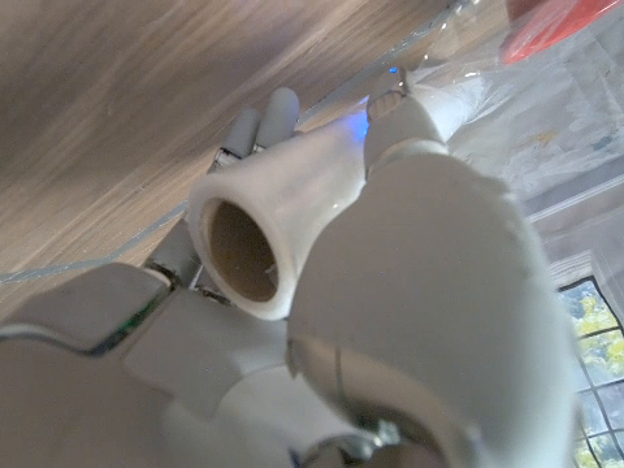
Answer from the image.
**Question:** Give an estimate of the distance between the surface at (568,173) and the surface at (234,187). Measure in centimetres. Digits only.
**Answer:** 51

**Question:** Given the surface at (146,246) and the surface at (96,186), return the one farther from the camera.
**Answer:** surface at (146,246)

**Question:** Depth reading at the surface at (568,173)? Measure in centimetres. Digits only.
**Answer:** 43

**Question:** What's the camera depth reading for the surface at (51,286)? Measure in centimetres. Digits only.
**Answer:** 25

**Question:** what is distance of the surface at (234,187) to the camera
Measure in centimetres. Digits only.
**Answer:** 8

